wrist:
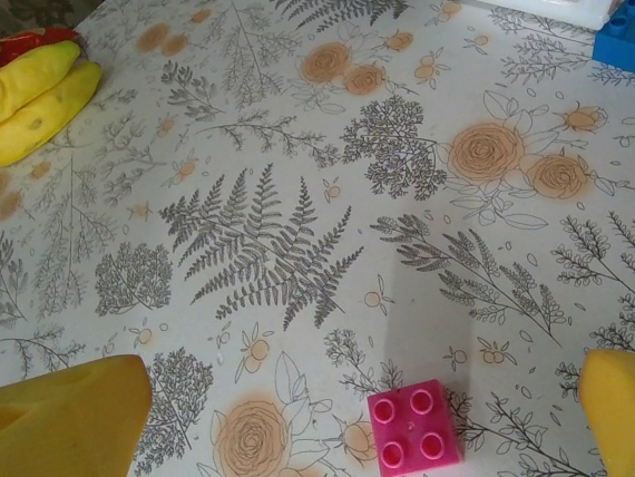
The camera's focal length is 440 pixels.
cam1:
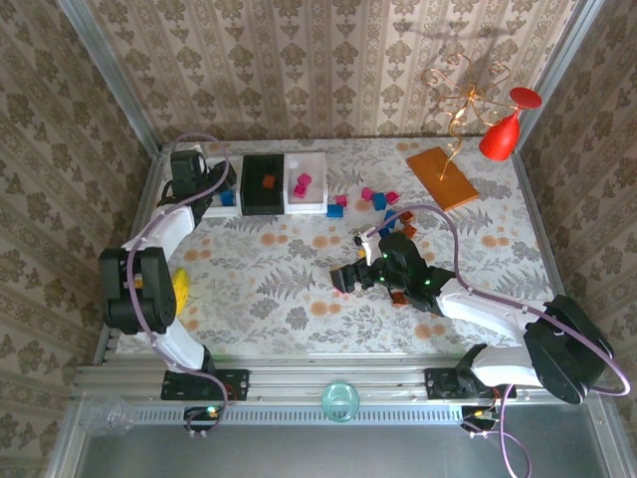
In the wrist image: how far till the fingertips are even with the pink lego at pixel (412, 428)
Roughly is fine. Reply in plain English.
50 millimeters from the fingertips.
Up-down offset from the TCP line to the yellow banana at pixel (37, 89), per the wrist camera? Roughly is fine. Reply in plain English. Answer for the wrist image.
8 millimeters up in the tool frame.
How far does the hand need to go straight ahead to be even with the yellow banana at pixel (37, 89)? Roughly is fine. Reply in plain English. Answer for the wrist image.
Approximately 312 millimeters.
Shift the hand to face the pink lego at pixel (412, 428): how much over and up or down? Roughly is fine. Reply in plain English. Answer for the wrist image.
The offset is 20 millimeters right and 81 millimeters down.
